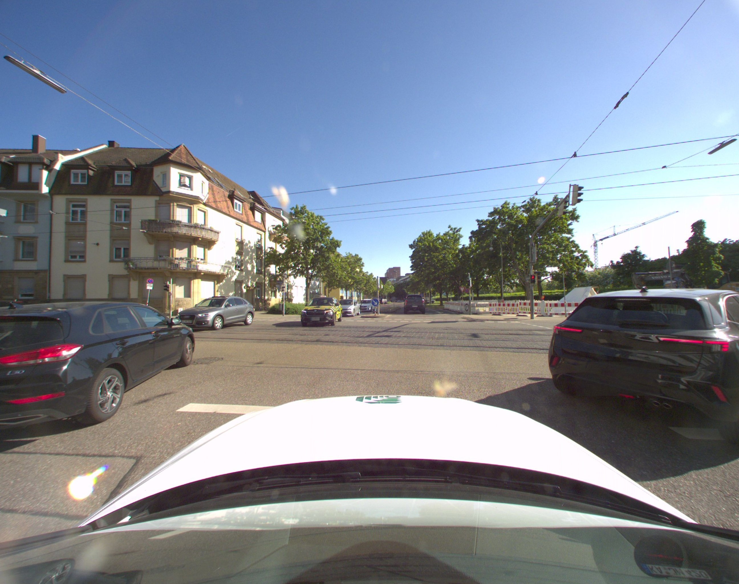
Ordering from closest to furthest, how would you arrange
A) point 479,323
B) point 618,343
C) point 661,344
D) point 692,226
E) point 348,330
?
point 661,344, point 618,343, point 348,330, point 479,323, point 692,226

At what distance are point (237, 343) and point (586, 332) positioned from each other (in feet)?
29.2

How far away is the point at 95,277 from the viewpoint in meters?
24.8

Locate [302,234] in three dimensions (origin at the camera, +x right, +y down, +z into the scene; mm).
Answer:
(-8259, -6282, 31567)

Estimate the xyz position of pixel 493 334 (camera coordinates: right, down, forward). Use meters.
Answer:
(4.46, 1.62, 10.37)

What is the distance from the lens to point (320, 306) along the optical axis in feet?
48.2

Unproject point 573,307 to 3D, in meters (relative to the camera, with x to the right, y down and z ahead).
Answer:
(2.74, 0.23, 3.81)

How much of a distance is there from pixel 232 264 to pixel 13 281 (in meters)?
17.2

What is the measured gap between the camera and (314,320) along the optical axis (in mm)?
14129

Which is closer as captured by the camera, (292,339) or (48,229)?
(292,339)

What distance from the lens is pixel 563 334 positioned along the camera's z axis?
3.63m

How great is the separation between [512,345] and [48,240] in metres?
37.5

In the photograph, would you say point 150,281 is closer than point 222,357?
No

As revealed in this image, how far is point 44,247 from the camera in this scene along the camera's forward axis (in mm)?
24609

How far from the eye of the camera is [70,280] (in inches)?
980

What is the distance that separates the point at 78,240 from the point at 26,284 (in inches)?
228

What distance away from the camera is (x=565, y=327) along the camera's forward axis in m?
3.56

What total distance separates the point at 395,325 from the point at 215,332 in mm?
8221

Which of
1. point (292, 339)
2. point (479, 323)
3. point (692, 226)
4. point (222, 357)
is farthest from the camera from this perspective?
point (692, 226)

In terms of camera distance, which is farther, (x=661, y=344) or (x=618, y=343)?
(x=618, y=343)

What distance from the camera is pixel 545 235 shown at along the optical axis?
32.2 m

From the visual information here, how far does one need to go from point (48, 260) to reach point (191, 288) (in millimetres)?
11954

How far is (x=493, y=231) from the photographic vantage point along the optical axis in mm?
32896
